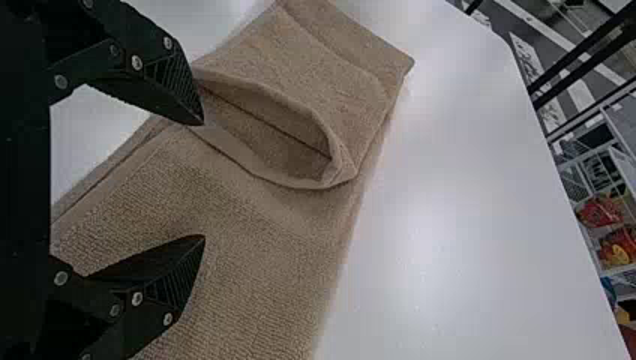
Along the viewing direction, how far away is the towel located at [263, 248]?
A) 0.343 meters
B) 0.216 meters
B
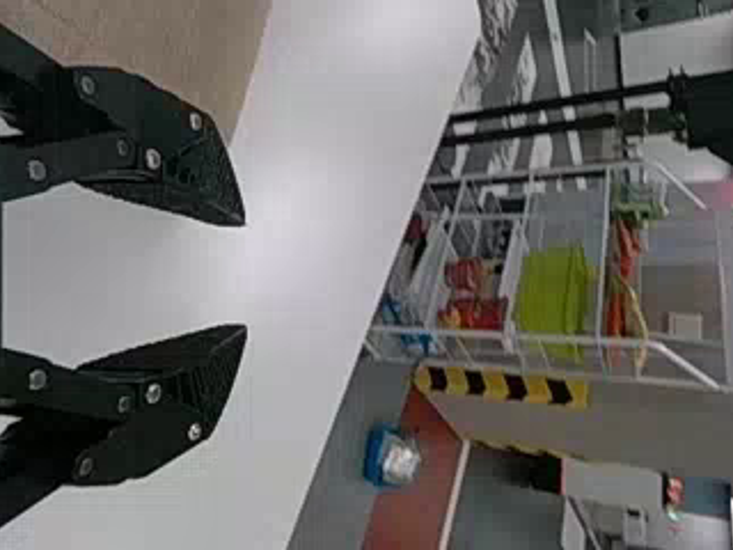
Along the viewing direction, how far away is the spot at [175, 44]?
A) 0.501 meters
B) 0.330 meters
B
